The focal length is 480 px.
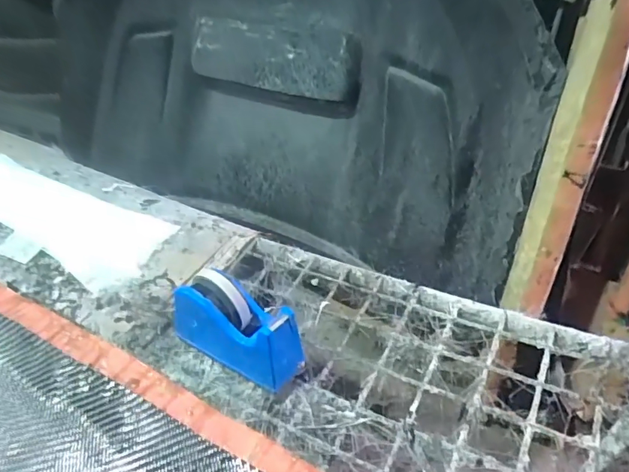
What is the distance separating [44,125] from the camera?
1.84 meters

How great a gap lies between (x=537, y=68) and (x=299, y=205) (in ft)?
2.22

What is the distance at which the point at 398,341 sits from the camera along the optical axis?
0.57 metres

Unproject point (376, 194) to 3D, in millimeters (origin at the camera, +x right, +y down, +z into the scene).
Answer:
(173, -116, 1336)

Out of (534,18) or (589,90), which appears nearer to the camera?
(589,90)

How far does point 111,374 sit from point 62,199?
1.835 feet

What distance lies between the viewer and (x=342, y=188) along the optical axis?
1.34 meters

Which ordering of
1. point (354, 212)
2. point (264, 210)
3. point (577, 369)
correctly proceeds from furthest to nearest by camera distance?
point (264, 210)
point (354, 212)
point (577, 369)

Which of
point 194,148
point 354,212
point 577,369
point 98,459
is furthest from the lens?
point 194,148

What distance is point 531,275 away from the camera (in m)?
1.08

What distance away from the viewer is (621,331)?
113.4 centimetres

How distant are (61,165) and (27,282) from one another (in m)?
0.35

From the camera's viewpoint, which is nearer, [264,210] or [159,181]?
[264,210]

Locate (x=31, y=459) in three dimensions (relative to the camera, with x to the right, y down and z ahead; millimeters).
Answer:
(-224, 176, 378)

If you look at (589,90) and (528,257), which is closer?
(589,90)

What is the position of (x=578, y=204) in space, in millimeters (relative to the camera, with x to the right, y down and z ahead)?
(509, -61, 923)

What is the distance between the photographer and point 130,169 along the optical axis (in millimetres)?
1856

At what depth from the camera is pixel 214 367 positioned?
1.852 feet

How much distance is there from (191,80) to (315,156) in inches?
19.88

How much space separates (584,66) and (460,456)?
850 millimetres

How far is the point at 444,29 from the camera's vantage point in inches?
44.85

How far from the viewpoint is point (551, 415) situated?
474 millimetres

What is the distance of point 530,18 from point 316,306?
81.8cm
